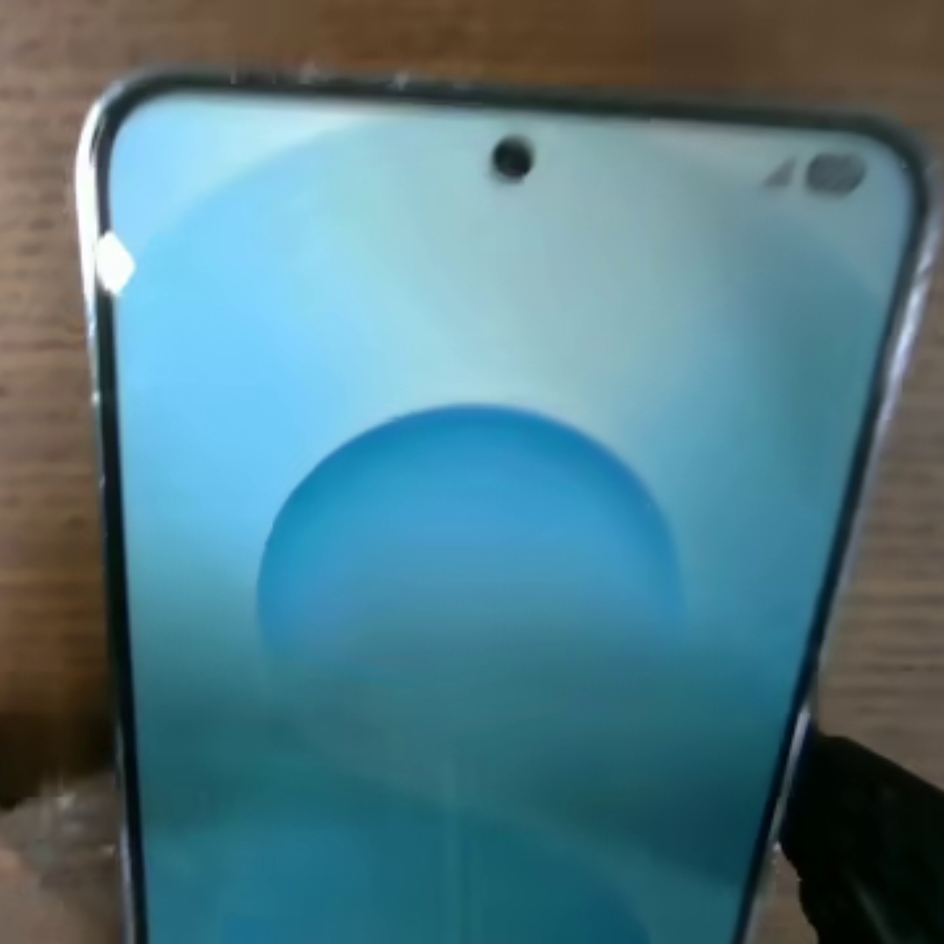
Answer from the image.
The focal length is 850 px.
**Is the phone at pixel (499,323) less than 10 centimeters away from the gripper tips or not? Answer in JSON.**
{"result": true}

